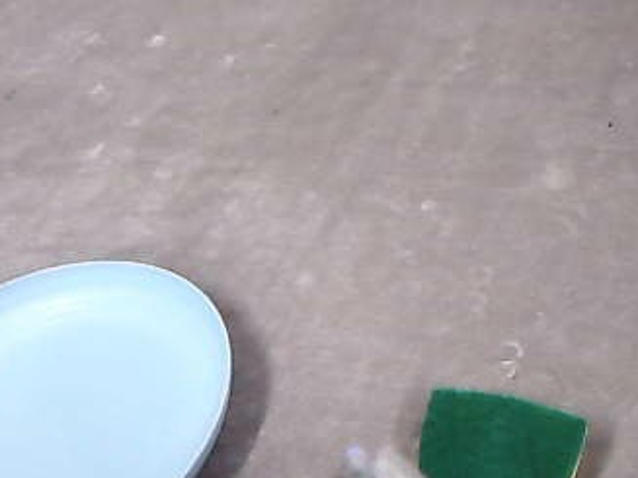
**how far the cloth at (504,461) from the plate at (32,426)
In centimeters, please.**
around 24.5 centimeters

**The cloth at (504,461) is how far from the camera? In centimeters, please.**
around 34.0 centimeters

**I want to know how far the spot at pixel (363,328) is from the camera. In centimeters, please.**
around 45.6 centimeters

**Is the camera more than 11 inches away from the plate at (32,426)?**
yes

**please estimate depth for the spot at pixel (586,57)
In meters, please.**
around 0.587 meters

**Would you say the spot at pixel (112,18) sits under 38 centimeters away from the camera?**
no

